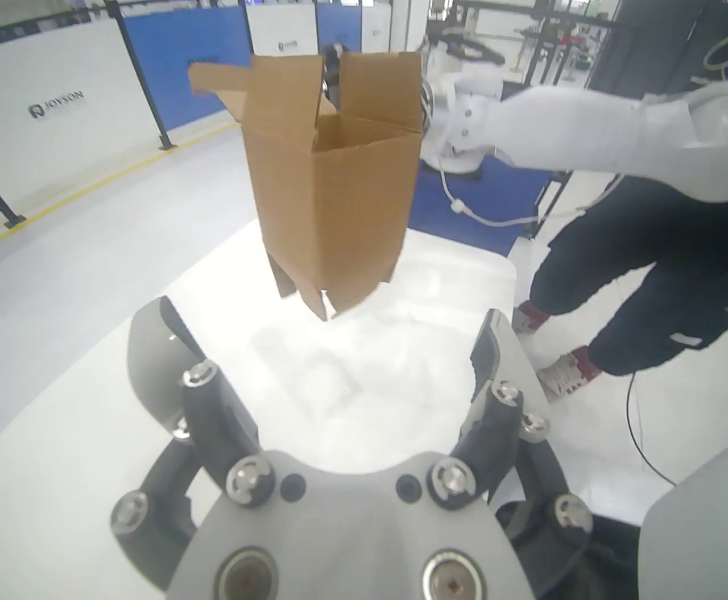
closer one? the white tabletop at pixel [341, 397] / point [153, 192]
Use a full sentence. Between the white tabletop at pixel [341, 397] and point [153, 192], the one closer to the camera is the white tabletop at pixel [341, 397].
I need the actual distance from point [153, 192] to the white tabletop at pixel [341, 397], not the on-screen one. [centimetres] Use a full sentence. Measured in 3D, the distance from point [153, 192] to the white tabletop at pixel [341, 397] is 255.5 cm.
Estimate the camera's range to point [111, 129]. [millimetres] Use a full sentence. Relative to the camera, point [111, 129] sits at a depth of 2235 mm.
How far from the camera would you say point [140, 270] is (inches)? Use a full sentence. The depth of point [140, 270] is 60.2 in.
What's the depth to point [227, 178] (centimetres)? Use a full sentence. Point [227, 178] lies at roughly 223.3 cm from the camera.
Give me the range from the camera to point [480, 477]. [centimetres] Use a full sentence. From the lens, point [480, 477] is about 6.1 cm away.
